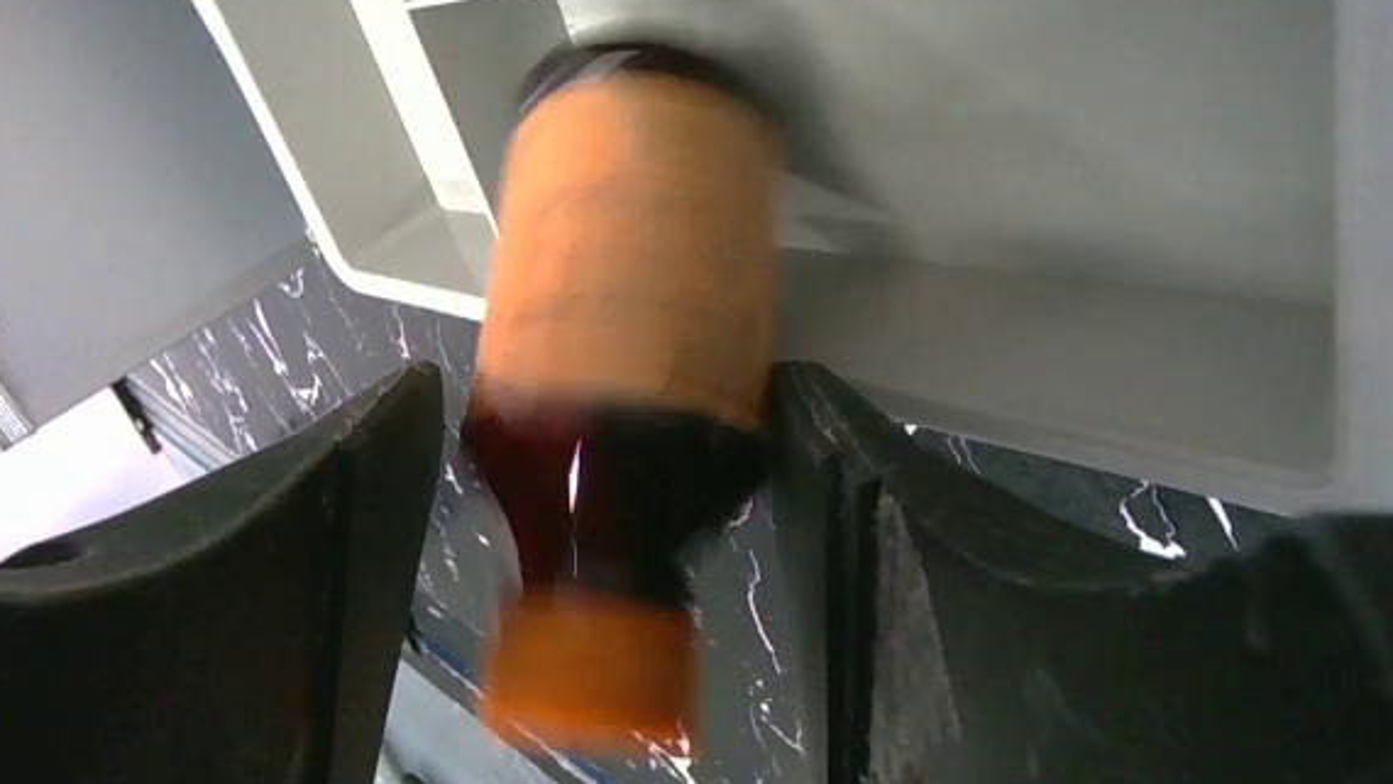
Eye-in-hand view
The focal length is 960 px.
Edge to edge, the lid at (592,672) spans 0.018 m.
